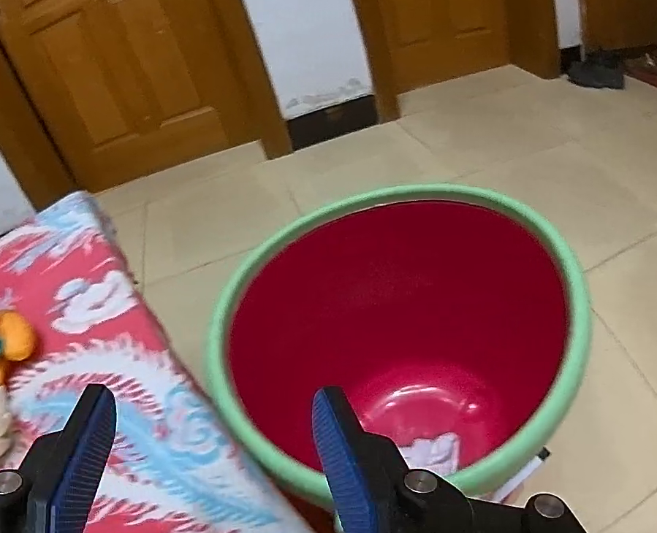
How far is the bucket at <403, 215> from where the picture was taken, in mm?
364 millimetres
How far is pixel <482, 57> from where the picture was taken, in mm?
1866 millimetres
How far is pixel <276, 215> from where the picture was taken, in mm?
1343 millimetres
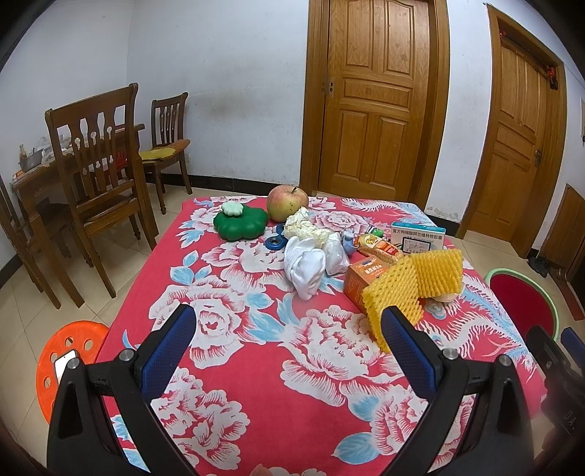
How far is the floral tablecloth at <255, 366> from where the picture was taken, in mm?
192 millimetres
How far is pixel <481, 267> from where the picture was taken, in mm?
1153 millimetres
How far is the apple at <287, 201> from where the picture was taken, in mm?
371 millimetres
